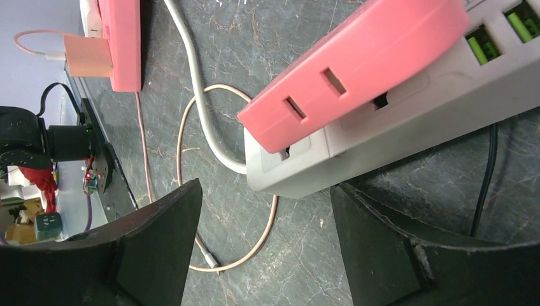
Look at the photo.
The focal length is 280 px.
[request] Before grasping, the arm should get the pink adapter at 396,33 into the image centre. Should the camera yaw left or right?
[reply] right
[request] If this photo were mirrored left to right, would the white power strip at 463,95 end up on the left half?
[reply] yes
